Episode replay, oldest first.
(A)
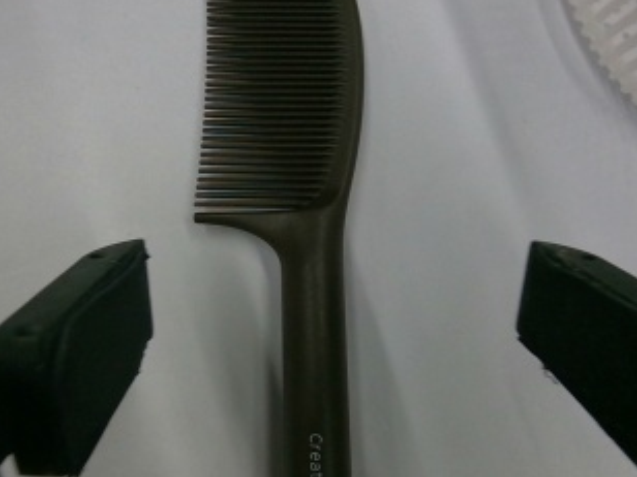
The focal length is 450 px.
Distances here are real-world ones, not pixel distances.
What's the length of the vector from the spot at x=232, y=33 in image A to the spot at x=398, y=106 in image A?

~6.1 cm

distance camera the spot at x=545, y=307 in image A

~8.8 cm

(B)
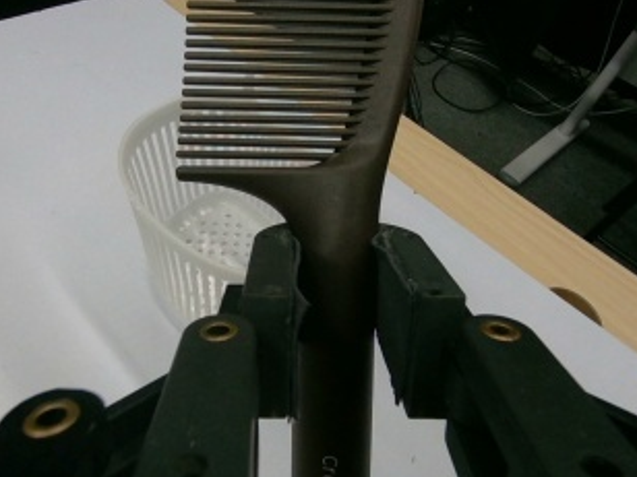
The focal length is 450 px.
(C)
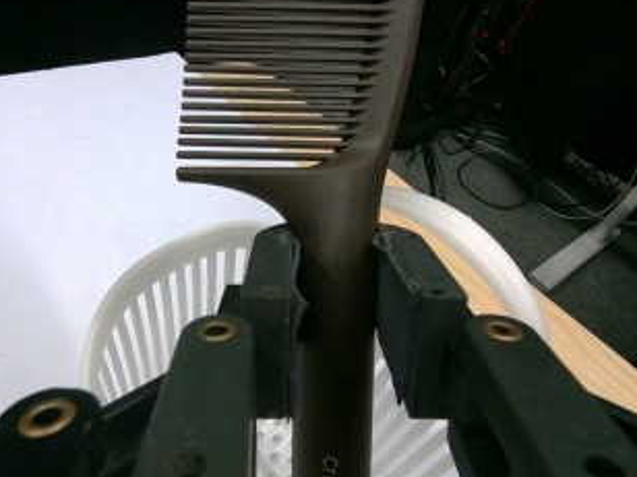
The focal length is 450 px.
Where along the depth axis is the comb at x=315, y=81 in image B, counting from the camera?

~9.4 cm

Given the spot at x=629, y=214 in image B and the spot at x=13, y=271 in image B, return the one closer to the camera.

the spot at x=13, y=271 in image B

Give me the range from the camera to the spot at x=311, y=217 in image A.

~13.3 cm

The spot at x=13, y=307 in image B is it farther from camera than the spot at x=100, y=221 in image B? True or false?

false

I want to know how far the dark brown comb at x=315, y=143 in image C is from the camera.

~9.4 cm

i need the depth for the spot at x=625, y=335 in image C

~123.8 cm

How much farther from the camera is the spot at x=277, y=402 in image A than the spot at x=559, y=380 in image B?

7.7 cm

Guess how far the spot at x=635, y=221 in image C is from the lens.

~149.6 cm

